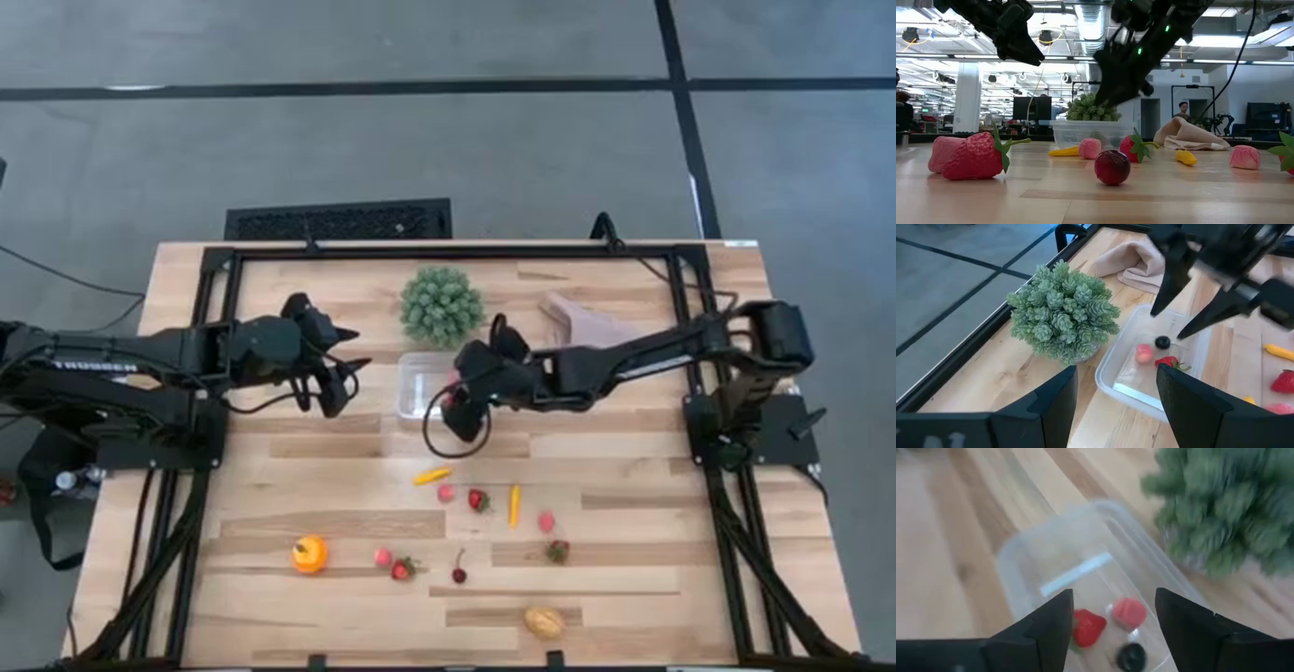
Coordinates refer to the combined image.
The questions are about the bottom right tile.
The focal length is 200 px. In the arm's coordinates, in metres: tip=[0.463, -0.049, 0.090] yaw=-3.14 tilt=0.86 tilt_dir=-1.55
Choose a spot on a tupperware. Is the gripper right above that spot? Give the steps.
Tupperware: pixel (1083, 554)
Spot straight below the gripper: (1109, 628)
Error right in the picture ≈ -0.028 m
Error up in the picture ≈ 0.079 m
Picture right, in the arm's axes = (cos(yaw), sin(yaw)) = (cos(-3.14), sin(-3.14)) = (-1.000, -0.002)
Picture up, in the arm's axes = (-sin(yaw), cos(yaw)) = (0.002, -1.000)
Move = error right × picture right + error up × picture up = -0.028 × (-1.000, -0.002) + 0.079 × (0.002, -1.000) = (0.028, -0.079) m
New position = tip + move = (0.463, -0.049) + (0.028, -0.079) = (0.491, -0.128) m
Length of the move = √(0.028² + (-0.079)²) = 0.084 m
Lined up (within 0.02 m)? 0.084 ≥ 0.02, so no
